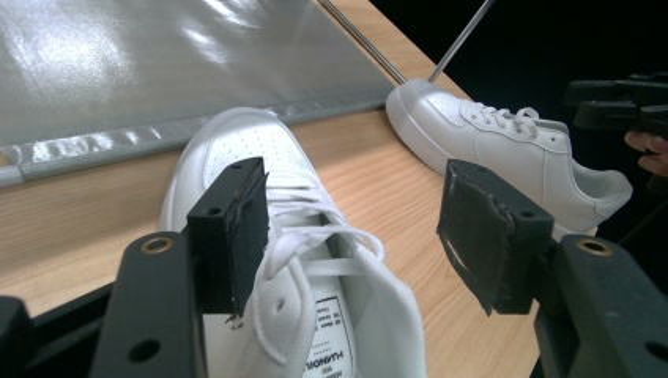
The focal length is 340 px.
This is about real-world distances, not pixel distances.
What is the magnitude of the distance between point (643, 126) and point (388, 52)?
1.179 feet

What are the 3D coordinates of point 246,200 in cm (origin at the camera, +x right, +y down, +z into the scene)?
(-2.3, 0.3, 9.0)

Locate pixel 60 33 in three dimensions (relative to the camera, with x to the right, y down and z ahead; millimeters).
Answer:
(-225, -128, 279)

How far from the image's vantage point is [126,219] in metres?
0.215

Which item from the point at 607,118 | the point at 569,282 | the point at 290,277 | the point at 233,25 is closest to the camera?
the point at 569,282

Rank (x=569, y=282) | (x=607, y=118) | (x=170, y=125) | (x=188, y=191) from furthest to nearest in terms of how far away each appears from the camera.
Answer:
(x=607, y=118) → (x=170, y=125) → (x=188, y=191) → (x=569, y=282)

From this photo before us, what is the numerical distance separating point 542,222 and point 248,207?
71 mm

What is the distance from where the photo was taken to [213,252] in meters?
0.077

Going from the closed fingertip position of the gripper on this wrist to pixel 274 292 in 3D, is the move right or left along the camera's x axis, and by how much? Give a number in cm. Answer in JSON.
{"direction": "left", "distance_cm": 3.1}

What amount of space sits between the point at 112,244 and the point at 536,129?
377 mm

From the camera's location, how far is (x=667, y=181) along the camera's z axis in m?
0.349

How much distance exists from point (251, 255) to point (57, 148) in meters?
0.206

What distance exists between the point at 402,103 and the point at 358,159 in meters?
0.098

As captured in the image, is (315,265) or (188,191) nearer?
(315,265)

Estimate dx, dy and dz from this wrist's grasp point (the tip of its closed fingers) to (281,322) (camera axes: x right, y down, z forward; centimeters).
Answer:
(-2.8, 3.8, 0.4)

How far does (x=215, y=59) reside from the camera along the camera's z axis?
1.146 feet

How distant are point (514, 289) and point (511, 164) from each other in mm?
312

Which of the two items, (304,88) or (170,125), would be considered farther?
(304,88)

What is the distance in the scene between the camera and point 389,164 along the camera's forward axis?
37.5cm

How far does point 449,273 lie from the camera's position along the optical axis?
0.313 meters

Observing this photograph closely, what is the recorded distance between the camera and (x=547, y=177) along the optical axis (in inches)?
13.47

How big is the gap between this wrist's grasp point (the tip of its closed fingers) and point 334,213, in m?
0.064

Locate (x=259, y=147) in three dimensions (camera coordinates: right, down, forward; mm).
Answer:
(-48, -27, 219)

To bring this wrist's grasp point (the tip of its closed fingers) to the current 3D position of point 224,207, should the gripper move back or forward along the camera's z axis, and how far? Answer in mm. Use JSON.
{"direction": "back", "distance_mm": 35}

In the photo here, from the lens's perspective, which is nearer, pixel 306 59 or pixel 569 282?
pixel 569 282

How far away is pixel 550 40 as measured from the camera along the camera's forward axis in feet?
2.421

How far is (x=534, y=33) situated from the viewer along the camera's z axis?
0.755 m
